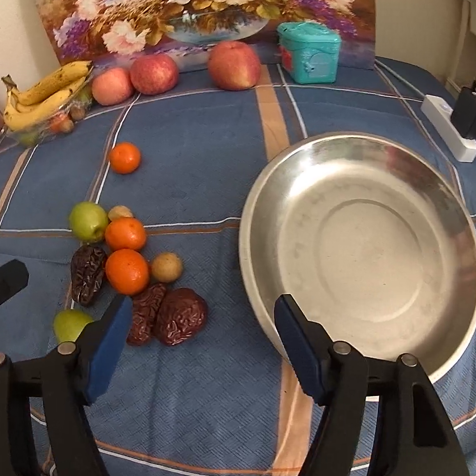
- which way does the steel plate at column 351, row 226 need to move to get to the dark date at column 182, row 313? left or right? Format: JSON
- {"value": "left"}
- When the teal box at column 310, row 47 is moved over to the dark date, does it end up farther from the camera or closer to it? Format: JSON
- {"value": "closer"}
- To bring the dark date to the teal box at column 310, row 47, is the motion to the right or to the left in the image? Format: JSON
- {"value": "right"}
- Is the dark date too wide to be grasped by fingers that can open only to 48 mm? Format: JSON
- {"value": false}
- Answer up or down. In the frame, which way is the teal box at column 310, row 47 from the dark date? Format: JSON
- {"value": "up"}
